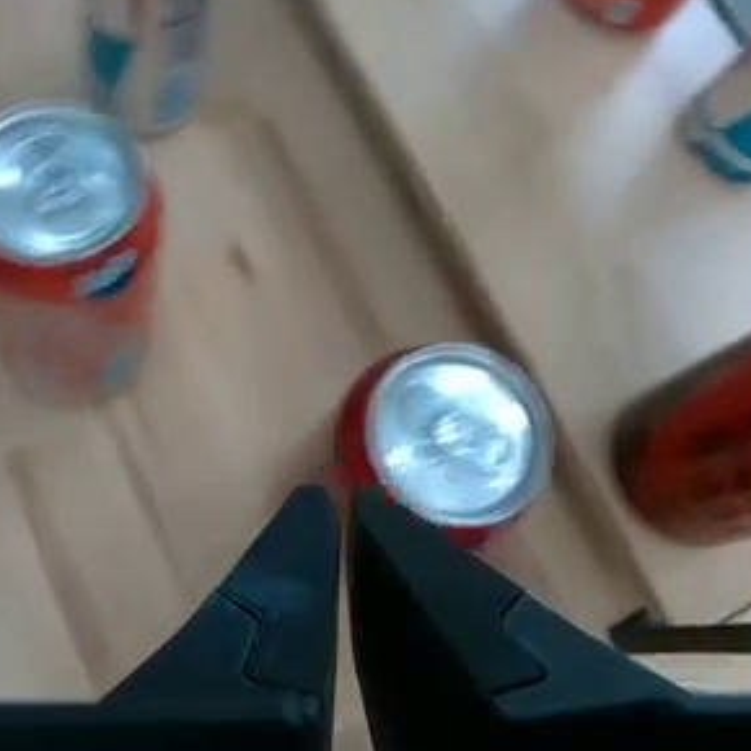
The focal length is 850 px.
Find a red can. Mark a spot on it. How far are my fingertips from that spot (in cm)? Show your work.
Where the fingertips would meet: pixel (358, 530), depth ≈ 10.9 cm
Red can: pixel (451, 436), depth ≈ 24.3 cm
Ahead = object depth - fingertip depth = 24.3 - 10.9 = 13.4 cm
Right of the fingertips ≈ 4.0 cm
Down from the fingertips ≈ -0.4 cm
Total distance = √(ahead² + right² + down²) = √(13.4² + 4.0² + (-0.4)²) = 14.0 cm
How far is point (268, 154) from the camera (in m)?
0.41
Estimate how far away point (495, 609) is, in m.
0.07
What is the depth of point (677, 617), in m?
0.32
